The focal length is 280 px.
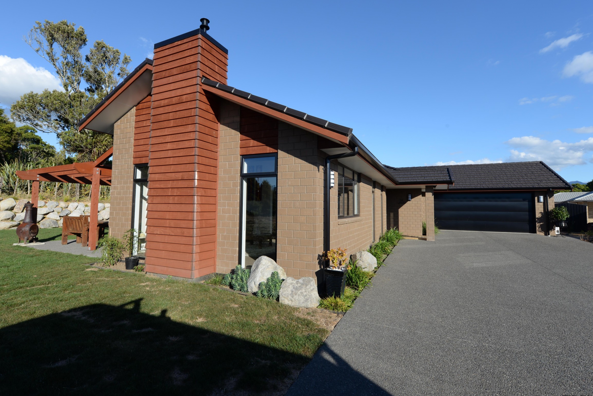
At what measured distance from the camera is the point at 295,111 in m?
5.16

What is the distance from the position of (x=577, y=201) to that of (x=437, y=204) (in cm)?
925

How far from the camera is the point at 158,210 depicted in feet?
20.8

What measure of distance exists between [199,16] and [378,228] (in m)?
10.5

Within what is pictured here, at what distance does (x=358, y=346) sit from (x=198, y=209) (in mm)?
4025

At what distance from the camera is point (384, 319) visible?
14.5 ft

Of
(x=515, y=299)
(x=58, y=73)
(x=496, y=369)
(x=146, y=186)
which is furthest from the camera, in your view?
(x=58, y=73)

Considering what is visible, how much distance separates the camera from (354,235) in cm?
842

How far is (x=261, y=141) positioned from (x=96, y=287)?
433 centimetres

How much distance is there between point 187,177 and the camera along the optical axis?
5971mm

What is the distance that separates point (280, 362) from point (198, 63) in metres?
5.87

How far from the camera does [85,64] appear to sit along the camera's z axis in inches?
898

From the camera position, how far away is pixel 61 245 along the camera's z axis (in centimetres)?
1026

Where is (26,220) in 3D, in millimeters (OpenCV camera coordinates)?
(-10027, 846, 10241)

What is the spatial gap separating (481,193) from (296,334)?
18142 mm

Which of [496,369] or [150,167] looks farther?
[150,167]

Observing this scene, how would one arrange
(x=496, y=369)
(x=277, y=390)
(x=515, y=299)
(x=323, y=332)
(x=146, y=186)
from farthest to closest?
1. (x=146, y=186)
2. (x=515, y=299)
3. (x=323, y=332)
4. (x=496, y=369)
5. (x=277, y=390)

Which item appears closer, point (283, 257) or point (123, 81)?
point (283, 257)

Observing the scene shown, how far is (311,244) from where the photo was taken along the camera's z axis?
216 inches

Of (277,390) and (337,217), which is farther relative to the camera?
(337,217)

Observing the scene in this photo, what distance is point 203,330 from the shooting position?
3747mm

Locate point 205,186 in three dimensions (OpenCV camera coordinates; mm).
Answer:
(-1993, -260, 6121)

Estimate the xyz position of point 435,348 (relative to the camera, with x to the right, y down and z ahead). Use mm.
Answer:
(1676, 1818, 3549)
